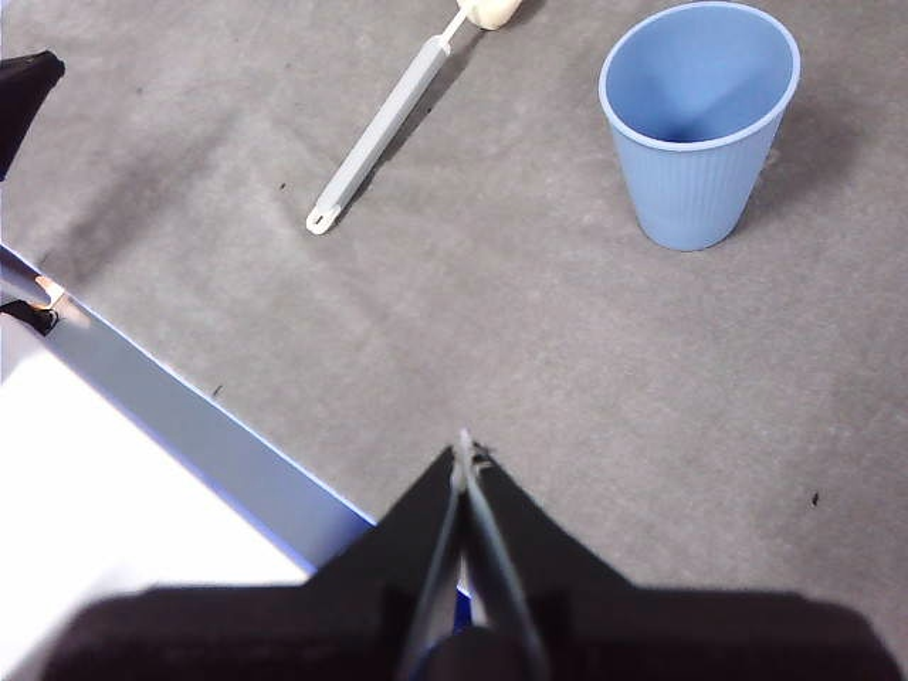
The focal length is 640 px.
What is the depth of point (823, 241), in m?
0.347
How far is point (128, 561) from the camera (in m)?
0.391
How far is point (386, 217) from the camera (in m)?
0.435
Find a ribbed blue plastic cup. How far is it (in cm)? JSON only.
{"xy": [698, 84], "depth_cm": 32.4}
